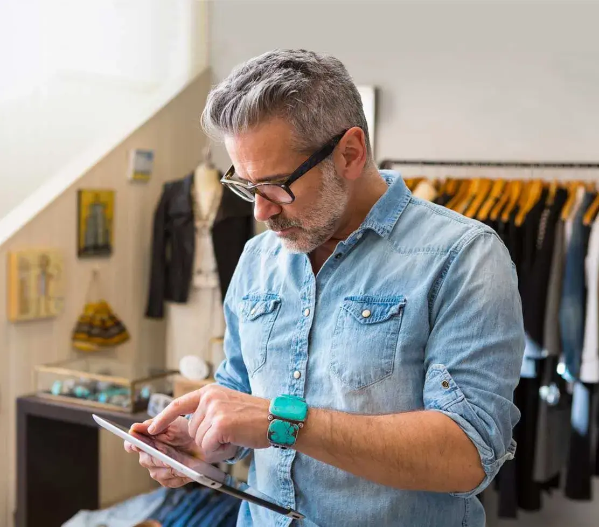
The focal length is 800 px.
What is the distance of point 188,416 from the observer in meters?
1.56

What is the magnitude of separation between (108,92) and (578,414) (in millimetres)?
3067

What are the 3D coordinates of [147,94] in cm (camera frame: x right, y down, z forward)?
(-90, -100, 474)

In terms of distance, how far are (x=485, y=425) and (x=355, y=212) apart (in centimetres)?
48

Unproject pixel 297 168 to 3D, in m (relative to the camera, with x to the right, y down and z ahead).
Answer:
(0.00, -0.17, 1.42)

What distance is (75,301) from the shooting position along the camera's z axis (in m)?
3.87

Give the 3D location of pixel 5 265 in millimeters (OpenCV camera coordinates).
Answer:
(-1283, 11, 3482)

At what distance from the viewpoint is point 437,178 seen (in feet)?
13.0

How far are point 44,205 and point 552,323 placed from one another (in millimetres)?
2326

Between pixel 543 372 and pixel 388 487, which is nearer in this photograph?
pixel 388 487

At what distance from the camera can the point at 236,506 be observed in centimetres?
296

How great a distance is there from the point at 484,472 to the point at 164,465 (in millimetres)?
557

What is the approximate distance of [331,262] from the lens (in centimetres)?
149

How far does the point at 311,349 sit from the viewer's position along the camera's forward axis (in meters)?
1.46

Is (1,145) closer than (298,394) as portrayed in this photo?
No

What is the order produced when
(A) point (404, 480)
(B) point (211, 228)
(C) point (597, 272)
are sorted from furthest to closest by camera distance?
(B) point (211, 228), (C) point (597, 272), (A) point (404, 480)

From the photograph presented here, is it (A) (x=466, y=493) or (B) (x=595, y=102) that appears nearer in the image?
(A) (x=466, y=493)

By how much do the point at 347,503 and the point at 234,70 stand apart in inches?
31.6

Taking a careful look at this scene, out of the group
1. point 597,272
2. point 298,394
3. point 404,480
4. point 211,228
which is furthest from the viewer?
point 211,228

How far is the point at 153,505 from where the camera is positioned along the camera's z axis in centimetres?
302

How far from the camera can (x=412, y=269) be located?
54.2 inches

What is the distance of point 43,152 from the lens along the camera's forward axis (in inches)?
175

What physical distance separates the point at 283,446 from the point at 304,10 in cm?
369
